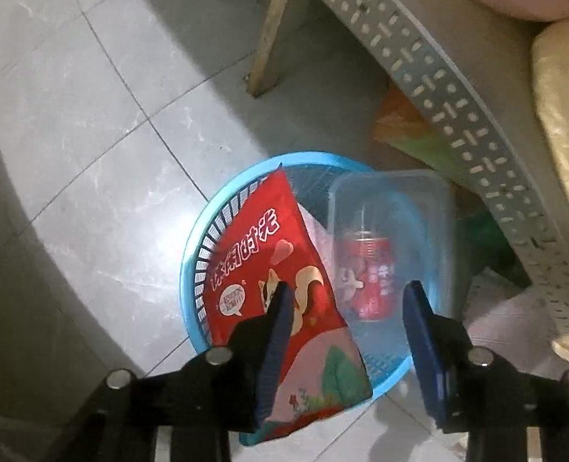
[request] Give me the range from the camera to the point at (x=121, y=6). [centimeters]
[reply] roughly 48.5 centimeters
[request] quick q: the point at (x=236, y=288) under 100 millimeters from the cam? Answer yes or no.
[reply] no
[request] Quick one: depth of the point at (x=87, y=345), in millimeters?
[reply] roughly 441 millimeters
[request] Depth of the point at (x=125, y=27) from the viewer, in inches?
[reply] roughly 19.1 inches
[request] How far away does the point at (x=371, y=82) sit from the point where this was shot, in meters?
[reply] roughly 0.562 meters
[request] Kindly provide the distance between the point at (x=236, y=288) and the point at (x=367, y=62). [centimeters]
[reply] roughly 49.7 centimeters
